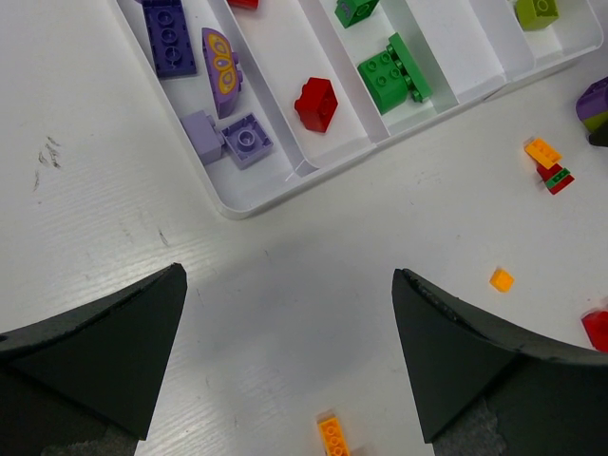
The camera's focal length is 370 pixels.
If a sheet were pulled sideways across the picture so it covered the purple brick at pixel (165, 19) before the green brick at pixel (537, 14), which side would it come from, left or right? left
Rotating the image by a full turn, which half holds the purple brick at pixel (165, 19), left or right? left
When the gripper slides sideways to push the purple lego at pixel (220, 59), which side of the gripper leads, right or left, from the camera's view? left
An arm moving in from the image's right side grabs the first object it reaches horizontally. Which is it, the purple lego at pixel (220, 59) or the green brick at pixel (537, 14)? the green brick
